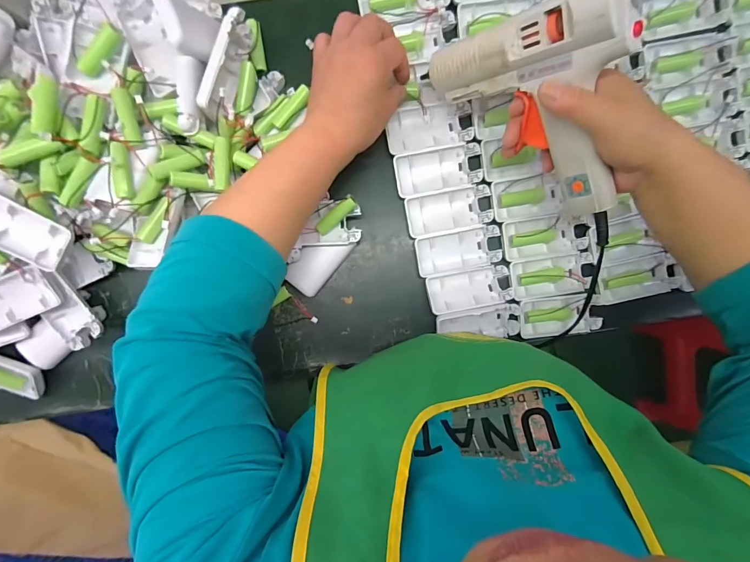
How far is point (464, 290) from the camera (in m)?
0.405
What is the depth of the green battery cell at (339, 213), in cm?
38.7
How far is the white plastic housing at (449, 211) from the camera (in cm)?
40.9
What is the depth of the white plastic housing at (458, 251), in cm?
41.1
